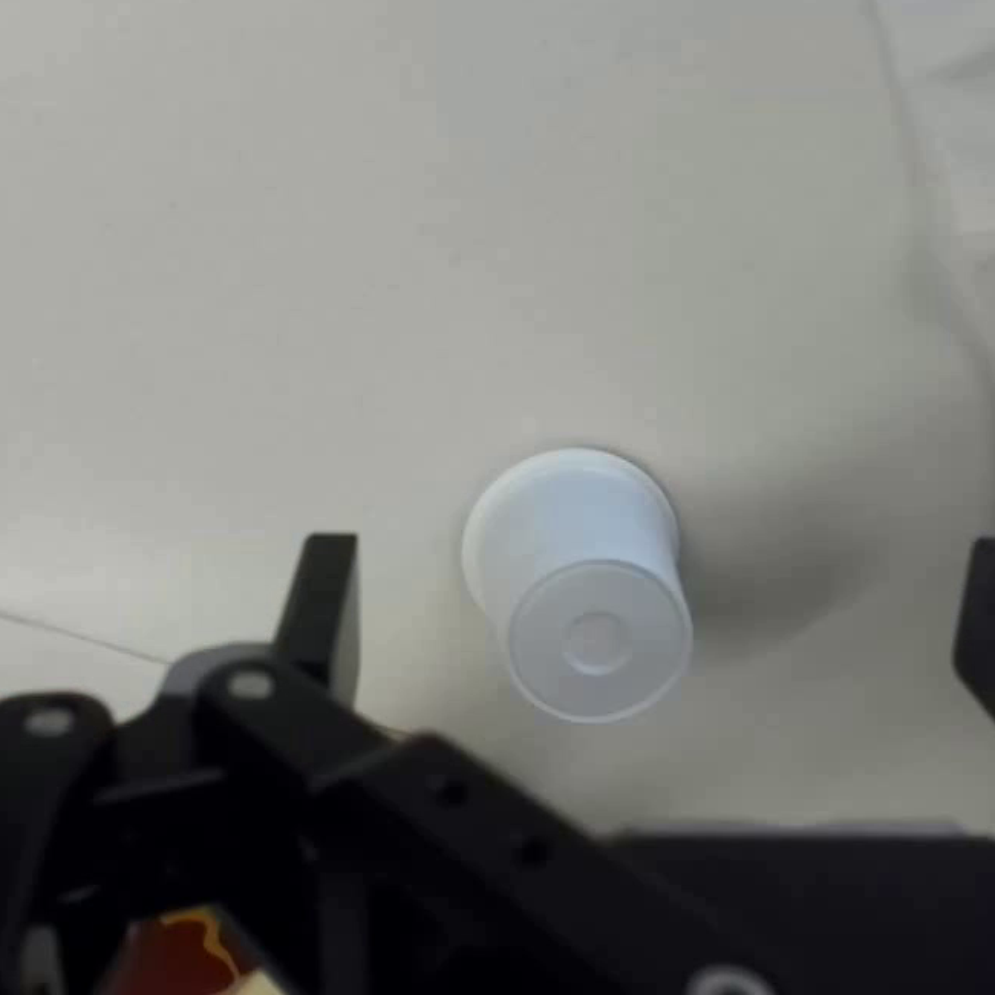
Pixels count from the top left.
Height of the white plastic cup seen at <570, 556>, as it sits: 2in.
